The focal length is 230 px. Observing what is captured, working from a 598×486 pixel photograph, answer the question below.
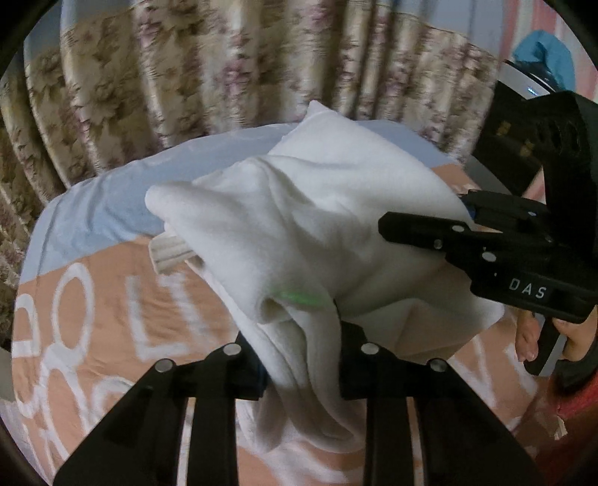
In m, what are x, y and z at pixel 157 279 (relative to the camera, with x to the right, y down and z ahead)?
(-0.164, 0.039, 0.228)

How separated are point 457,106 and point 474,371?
35.46 inches

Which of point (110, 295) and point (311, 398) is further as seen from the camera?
point (110, 295)

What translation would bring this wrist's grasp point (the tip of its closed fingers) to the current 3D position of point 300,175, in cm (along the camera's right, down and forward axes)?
(0.1, -7.6, 0.3)

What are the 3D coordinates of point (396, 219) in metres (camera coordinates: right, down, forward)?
(0.048, -0.013, 0.106)

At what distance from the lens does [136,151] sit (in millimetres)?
535

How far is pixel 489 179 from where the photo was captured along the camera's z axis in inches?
28.83

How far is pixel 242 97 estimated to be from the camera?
0.50 metres

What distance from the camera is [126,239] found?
0.26 metres

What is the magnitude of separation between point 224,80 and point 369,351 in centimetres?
65.2

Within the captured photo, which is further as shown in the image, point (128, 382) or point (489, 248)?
point (128, 382)

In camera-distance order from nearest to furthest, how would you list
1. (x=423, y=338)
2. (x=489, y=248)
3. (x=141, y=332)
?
1. (x=489, y=248)
2. (x=423, y=338)
3. (x=141, y=332)

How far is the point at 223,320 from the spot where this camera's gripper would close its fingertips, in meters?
0.12

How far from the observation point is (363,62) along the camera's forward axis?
0.53 m

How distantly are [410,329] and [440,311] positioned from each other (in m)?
0.02

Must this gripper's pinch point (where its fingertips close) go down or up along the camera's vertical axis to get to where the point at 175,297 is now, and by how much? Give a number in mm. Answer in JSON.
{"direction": "down", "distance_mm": 22}

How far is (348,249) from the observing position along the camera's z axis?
0.360 feet

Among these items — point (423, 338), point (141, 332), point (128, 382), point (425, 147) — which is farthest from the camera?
point (425, 147)

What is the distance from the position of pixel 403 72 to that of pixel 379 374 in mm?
844

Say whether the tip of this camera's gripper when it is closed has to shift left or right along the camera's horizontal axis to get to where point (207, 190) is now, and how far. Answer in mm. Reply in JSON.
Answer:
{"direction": "left", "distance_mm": 47}

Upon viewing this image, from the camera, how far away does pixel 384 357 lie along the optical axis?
0.219ft

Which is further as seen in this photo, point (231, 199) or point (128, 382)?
point (128, 382)

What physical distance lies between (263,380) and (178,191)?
9.4 centimetres

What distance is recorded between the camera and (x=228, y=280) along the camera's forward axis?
8.0 cm

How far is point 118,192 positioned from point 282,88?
21.62 inches

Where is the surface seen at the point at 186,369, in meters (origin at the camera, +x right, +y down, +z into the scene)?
(-0.039, 0.043, 0.064)

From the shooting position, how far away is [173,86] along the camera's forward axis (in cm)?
43.6
